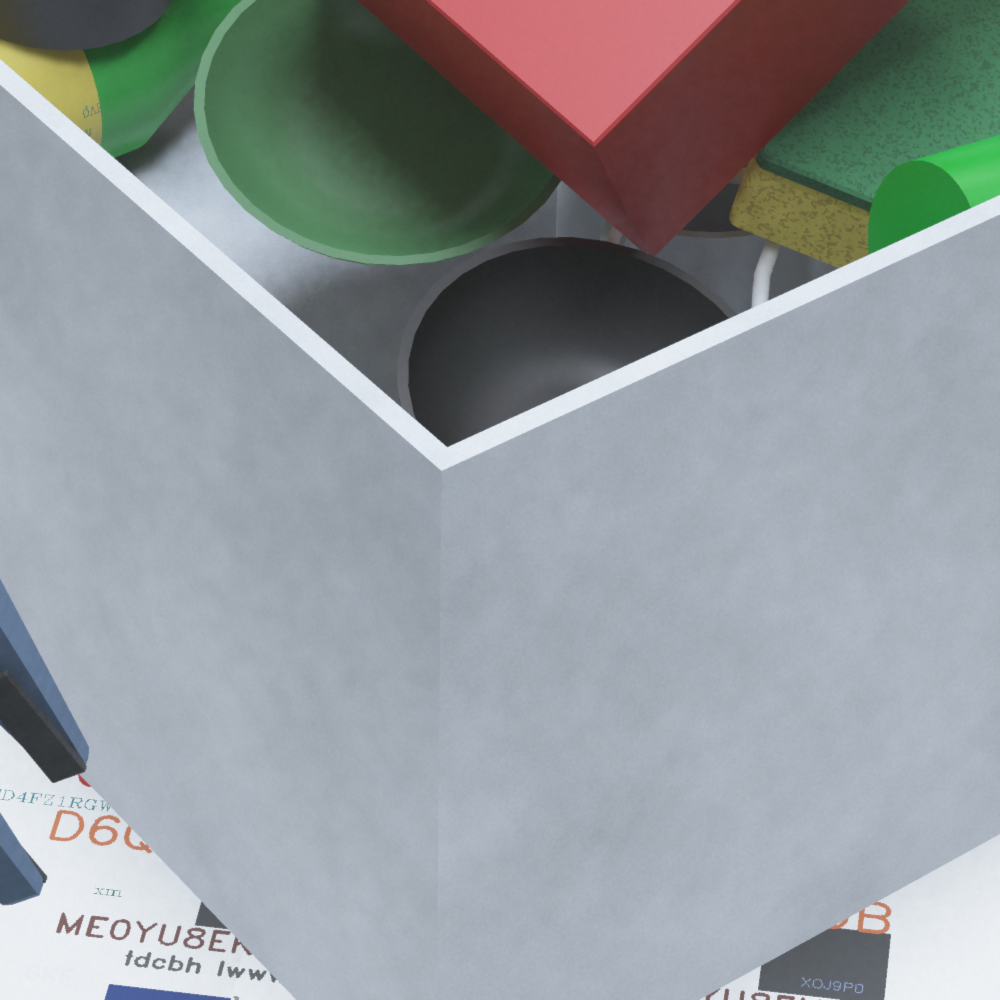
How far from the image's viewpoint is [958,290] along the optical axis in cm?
101.3

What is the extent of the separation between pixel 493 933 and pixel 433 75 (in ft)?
1.064

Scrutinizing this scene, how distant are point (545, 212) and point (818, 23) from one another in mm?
219

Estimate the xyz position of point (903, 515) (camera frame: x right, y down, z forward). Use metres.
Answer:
(0.100, 0.004, 1.050)

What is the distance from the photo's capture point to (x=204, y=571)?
105.4 cm

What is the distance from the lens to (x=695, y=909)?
1.087m

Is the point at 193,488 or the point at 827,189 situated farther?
the point at 827,189

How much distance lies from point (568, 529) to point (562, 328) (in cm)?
23.0

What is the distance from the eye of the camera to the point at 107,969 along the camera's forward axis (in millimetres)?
1117

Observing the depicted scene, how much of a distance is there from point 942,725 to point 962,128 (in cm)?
19.8

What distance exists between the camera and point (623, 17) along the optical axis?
113.2cm

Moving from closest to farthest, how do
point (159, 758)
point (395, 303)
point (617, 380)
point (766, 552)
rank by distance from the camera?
point (617, 380), point (766, 552), point (159, 758), point (395, 303)

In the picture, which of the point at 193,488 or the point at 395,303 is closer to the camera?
the point at 193,488

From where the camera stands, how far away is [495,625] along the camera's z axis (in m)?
0.972

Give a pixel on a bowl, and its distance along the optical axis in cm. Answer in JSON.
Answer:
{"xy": [355, 138], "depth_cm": 125.0}

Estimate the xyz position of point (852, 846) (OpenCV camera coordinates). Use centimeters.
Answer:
(9.3, 9.1, 111.8)

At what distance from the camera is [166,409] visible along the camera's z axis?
103.5 centimetres

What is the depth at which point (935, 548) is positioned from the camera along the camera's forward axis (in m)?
1.066
